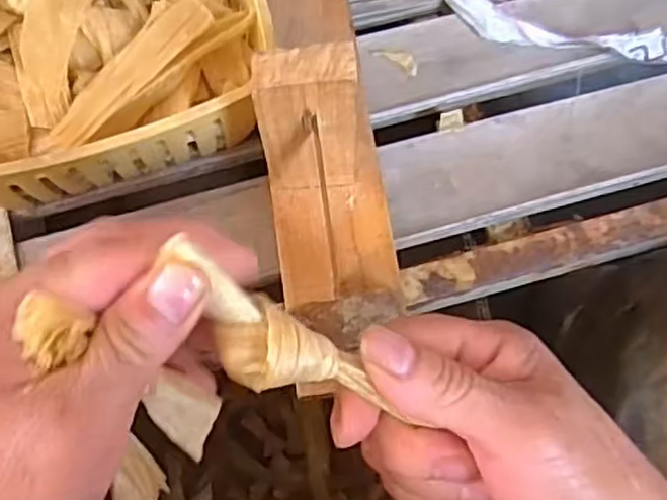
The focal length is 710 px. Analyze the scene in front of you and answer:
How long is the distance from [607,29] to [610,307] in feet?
0.970

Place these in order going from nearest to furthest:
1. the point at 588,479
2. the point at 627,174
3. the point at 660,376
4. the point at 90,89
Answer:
the point at 588,479 → the point at 90,89 → the point at 627,174 → the point at 660,376

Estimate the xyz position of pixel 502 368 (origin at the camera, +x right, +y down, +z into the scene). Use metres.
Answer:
(0.056, 0.039, 0.242)

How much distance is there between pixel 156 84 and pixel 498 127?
19.7cm

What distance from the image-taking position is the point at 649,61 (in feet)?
1.389

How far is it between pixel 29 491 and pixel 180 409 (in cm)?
6.1

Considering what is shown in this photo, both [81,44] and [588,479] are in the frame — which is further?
[81,44]

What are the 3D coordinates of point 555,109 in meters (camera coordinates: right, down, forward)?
(0.127, -0.082, 0.417)

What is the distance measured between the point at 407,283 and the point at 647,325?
0.295 m

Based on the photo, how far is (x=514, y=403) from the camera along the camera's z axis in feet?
0.734

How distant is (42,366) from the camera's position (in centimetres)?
18.7

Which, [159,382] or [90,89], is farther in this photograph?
[90,89]

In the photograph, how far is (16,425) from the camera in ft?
0.595

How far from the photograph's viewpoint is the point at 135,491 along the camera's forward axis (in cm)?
23.0

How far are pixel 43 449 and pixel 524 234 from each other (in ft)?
0.976

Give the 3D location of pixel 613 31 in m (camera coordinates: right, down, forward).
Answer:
(0.168, -0.133, 0.435)

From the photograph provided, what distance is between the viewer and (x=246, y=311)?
21.5 centimetres

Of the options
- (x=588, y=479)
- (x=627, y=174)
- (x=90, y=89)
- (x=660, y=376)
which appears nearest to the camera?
(x=588, y=479)

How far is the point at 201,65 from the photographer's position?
0.355m

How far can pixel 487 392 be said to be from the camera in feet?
0.737

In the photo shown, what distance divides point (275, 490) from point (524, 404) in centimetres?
48.6

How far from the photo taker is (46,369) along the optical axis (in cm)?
18.8
